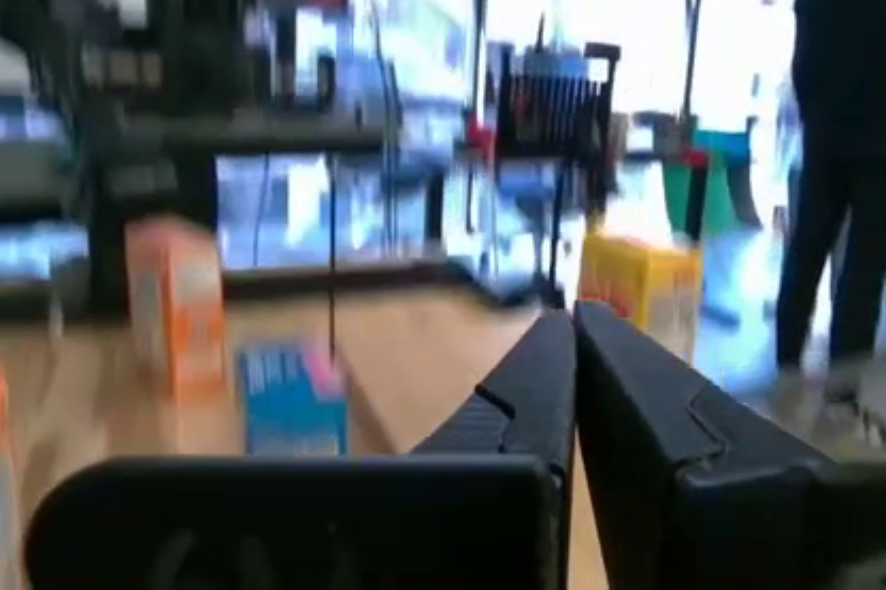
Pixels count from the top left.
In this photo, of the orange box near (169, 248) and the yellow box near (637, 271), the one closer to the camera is the yellow box.
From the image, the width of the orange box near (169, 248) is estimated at 7.5 cm.
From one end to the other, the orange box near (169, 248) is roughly 13.9 cm.
